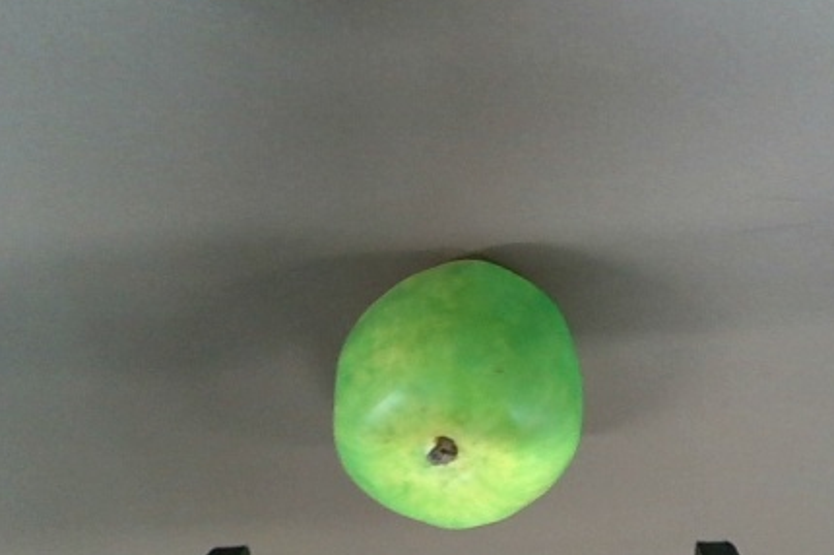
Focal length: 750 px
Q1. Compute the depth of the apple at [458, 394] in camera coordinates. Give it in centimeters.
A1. 20.8 centimeters

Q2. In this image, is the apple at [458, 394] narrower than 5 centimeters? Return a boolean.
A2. false

